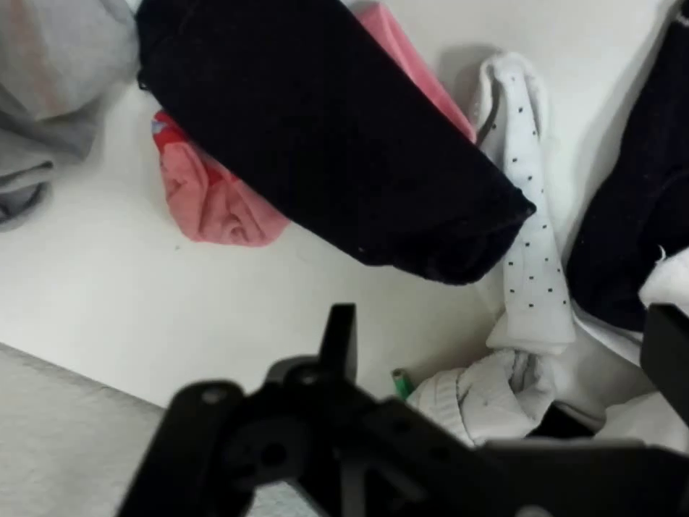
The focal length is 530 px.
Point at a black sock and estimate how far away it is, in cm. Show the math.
Position in the image: (334, 137)
Edges: (266, 199), (385, 52)
Size in the image = sqrt((385 - 266)^2 + (199 - 52)^2) = 189 px
Real size ≈ 7.6 cm
Distance from the camera = focal length * real size / size in the image = 530 * 7.6 / 189 = 21.3 cm
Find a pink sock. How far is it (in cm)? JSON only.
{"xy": [223, 209], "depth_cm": 23.4}
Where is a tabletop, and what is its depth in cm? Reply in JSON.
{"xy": [234, 311], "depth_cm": 29.6}
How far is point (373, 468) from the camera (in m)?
0.089
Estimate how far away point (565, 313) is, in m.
0.258
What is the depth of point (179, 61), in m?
0.203
